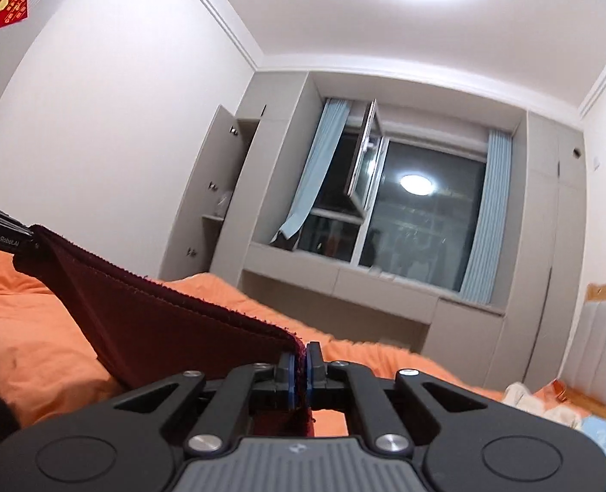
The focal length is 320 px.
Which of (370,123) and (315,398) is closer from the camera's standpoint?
(315,398)

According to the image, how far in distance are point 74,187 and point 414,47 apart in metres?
2.62

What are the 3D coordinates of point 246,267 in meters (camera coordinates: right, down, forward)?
(-0.412, 0.151, 2.308)

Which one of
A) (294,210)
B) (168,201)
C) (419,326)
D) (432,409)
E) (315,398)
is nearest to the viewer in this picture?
(432,409)

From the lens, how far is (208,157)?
246.8 cm

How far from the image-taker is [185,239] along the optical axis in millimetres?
2443

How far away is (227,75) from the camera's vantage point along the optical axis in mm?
2381

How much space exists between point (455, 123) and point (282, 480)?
313.4cm

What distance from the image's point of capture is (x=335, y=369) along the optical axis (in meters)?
0.10

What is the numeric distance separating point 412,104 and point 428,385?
9.800 feet

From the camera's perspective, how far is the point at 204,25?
1934mm

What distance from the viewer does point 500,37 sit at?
62.85 inches

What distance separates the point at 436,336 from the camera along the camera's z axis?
182.2cm

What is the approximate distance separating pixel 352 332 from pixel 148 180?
177.3 centimetres

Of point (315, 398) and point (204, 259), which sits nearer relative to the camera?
point (315, 398)

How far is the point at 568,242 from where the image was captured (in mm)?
1625

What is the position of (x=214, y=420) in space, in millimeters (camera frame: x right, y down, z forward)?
(-20, 38, 61)

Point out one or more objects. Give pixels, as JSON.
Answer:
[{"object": "shirt", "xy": [159, 324]}]
